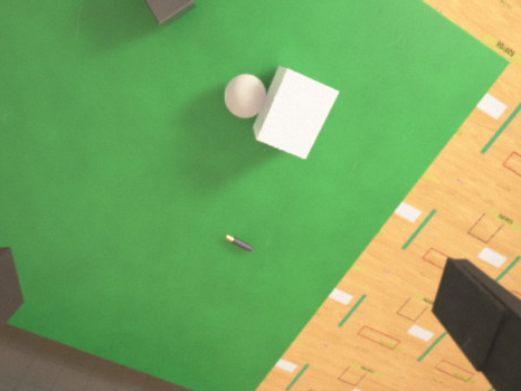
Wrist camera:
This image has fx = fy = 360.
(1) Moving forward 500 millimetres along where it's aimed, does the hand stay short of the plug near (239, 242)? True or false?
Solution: false
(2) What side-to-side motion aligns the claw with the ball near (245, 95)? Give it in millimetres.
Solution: Best guess: 11 millimetres right.
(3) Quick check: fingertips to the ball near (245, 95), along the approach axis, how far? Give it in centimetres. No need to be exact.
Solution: 28 centimetres forward.
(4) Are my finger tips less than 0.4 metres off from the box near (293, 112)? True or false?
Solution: true
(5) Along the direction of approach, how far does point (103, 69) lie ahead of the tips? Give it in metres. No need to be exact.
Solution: 0.32 metres or so.
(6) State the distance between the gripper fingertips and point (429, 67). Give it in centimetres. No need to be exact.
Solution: About 39 centimetres straight-line.
